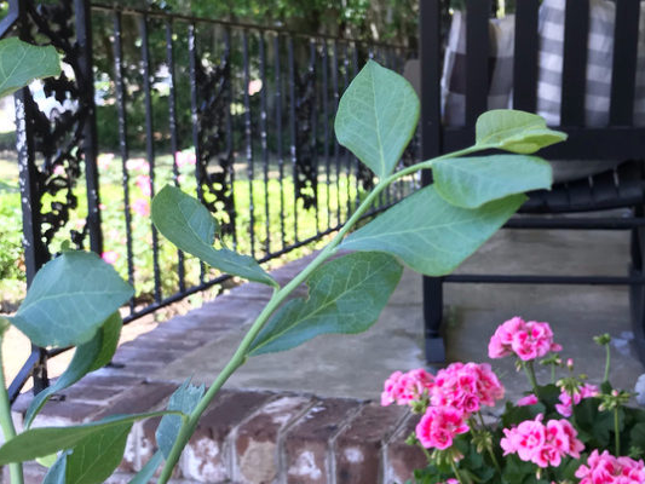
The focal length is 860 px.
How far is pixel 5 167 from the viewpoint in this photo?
3.80 meters

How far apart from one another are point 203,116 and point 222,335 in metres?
0.65

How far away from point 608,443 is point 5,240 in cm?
240

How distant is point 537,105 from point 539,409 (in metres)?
0.85

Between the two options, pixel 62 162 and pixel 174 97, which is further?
pixel 174 97

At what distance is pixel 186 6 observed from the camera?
35.0ft

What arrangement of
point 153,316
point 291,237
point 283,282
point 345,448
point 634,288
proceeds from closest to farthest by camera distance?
1. point 345,448
2. point 634,288
3. point 283,282
4. point 153,316
5. point 291,237

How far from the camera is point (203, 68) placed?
2.49 meters

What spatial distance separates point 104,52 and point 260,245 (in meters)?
9.18

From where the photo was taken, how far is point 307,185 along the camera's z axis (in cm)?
360

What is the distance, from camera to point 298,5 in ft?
35.1

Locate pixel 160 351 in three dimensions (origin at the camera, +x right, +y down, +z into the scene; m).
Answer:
(-0.40, 0.27, 2.13)

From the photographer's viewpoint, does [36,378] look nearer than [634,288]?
Yes

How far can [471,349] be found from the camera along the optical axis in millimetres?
2087

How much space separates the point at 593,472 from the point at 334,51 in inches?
103

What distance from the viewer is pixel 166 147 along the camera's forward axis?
11653mm

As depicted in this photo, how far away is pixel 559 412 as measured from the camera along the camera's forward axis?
1.38 metres

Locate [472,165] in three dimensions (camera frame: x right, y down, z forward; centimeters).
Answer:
(6, -3, 34)

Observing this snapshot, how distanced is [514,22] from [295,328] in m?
1.62

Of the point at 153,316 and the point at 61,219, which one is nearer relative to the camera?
the point at 61,219

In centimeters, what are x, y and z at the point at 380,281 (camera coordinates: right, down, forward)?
(3, 2, 41)

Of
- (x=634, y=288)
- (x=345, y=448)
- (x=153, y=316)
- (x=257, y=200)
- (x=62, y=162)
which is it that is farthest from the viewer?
(x=257, y=200)

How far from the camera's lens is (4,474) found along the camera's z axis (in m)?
1.60
